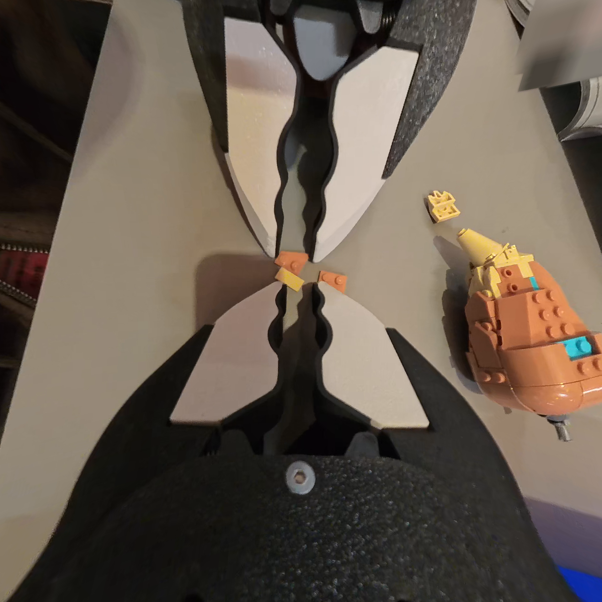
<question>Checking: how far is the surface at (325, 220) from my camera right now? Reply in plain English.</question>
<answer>Close to 124 millimetres.</answer>
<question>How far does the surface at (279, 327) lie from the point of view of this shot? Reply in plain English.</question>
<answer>105 millimetres.</answer>
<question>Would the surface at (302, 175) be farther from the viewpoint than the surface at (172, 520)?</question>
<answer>yes</answer>
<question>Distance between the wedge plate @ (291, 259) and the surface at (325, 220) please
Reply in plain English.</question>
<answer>~35 millimetres</answer>
